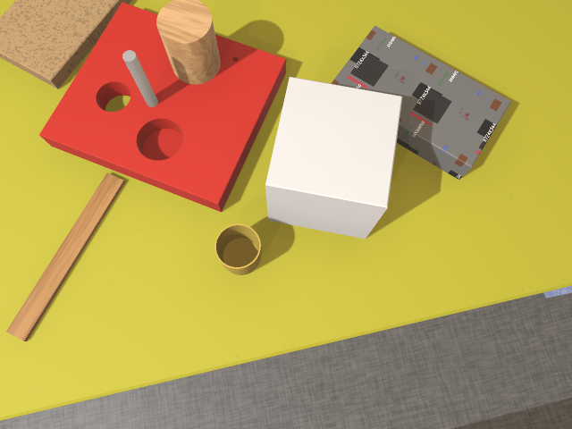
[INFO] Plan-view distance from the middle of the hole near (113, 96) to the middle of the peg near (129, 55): 1.2 inches
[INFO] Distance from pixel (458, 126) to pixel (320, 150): 4.9 inches
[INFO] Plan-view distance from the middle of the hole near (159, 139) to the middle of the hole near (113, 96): 2.0 inches
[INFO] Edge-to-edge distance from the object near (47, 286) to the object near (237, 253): 3.6 inches
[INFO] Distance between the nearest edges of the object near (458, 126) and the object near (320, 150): 0.4 inches
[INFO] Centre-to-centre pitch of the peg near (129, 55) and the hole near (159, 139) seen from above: 1.2 inches
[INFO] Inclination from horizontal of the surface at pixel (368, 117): 0 deg
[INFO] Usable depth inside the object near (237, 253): 1.1 inches
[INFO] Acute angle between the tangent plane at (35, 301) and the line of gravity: 90 deg
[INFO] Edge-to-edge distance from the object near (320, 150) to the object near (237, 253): 0.7 inches
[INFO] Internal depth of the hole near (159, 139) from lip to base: 0.6 inches
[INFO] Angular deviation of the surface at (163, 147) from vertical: 90 deg
